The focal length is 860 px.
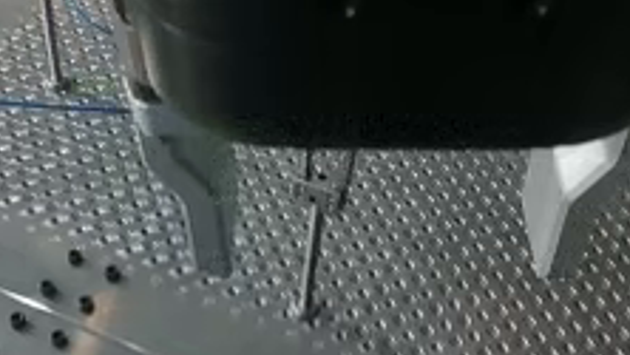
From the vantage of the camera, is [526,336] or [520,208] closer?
[526,336]

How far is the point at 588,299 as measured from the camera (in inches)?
24.03

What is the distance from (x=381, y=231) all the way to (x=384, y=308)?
0.071m

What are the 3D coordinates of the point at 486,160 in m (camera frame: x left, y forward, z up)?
(-0.140, 0.704, 0.014)

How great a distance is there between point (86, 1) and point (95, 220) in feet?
0.929

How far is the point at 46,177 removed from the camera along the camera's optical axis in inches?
25.48

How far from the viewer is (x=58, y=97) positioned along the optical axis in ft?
2.342

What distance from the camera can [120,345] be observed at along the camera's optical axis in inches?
21.45

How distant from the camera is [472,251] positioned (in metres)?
0.634

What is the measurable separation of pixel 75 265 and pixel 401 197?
0.815ft

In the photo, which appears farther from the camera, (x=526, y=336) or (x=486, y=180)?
(x=486, y=180)

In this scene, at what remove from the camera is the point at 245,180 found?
665 millimetres

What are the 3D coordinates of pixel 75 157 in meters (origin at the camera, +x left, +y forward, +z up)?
(0.184, 0.666, 0.015)

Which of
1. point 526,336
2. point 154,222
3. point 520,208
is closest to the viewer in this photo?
point 526,336

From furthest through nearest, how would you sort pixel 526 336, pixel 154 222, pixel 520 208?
pixel 520 208, pixel 154 222, pixel 526 336

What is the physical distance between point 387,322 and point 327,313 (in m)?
0.041

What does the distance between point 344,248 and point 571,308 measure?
165 mm

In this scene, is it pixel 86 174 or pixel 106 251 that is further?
pixel 86 174

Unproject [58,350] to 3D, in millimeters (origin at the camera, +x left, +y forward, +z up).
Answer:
(160, 536, -108)

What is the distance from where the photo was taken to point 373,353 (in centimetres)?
56.0

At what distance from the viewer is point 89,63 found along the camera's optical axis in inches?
29.51

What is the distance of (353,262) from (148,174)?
6.80 inches

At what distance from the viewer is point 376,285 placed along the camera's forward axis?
23.77 inches
